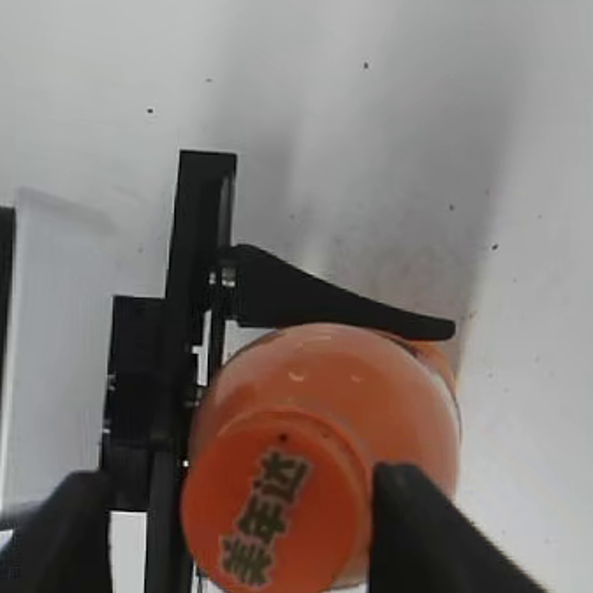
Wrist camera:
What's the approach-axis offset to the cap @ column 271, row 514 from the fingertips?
I'd say 1.2cm.
